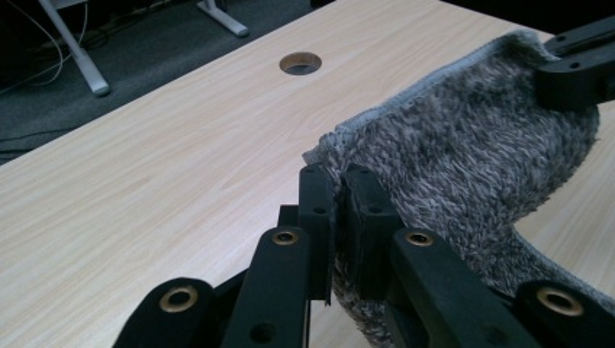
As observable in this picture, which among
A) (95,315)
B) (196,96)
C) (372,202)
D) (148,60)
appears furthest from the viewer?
(148,60)

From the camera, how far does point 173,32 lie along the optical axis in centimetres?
177.8

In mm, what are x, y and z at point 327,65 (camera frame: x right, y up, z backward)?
(23, 127, -367)

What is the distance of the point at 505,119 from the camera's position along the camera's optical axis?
0.426 ft

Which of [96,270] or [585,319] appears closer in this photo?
[585,319]

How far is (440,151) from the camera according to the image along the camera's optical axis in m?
0.111

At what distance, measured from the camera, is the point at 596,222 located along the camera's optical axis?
0.738 feet

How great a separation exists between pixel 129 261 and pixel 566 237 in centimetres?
30.9

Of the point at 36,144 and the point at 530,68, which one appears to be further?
the point at 36,144

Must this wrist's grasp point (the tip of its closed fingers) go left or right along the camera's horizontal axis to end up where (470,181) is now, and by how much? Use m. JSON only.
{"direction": "right", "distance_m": 0.045}

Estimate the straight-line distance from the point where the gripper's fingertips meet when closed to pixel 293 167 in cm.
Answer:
16.0

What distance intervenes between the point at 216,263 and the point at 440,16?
0.427m

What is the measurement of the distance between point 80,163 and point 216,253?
17.1 cm

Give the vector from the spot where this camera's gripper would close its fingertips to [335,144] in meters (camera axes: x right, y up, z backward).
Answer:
(-0.001, 0.017, 0.013)

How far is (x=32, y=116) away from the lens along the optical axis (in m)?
1.351

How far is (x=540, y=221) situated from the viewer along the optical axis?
0.228 m

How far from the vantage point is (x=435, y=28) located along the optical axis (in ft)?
1.352

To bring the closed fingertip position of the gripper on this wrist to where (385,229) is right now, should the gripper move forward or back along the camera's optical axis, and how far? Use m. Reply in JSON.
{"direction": "back", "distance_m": 0.040}

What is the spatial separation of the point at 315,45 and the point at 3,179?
34.7cm

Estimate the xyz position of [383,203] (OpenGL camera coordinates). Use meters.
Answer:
(0.019, -0.007, -0.078)

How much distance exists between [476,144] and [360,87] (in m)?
0.234

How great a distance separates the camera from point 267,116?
0.315 m

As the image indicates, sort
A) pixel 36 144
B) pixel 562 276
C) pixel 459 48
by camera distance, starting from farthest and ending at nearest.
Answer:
pixel 36 144
pixel 459 48
pixel 562 276

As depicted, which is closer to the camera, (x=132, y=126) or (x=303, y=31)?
(x=132, y=126)

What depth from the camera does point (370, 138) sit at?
103 millimetres

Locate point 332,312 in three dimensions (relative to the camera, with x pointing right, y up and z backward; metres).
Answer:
(0.016, -0.086, -0.195)

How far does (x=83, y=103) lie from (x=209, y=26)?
0.800 metres
